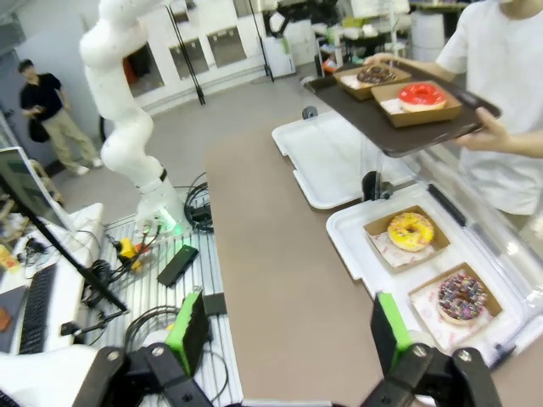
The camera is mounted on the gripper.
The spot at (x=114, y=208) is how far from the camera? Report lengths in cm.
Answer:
about 256.3 cm
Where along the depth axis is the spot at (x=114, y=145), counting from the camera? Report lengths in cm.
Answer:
about 77.5 cm
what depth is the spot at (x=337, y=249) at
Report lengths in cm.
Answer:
about 64.2 cm
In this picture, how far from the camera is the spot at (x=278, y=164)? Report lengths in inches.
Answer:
about 36.2 in
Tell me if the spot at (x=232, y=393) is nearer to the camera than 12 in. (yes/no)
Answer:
no
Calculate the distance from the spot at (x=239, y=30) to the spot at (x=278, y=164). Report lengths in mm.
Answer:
about 3604 mm
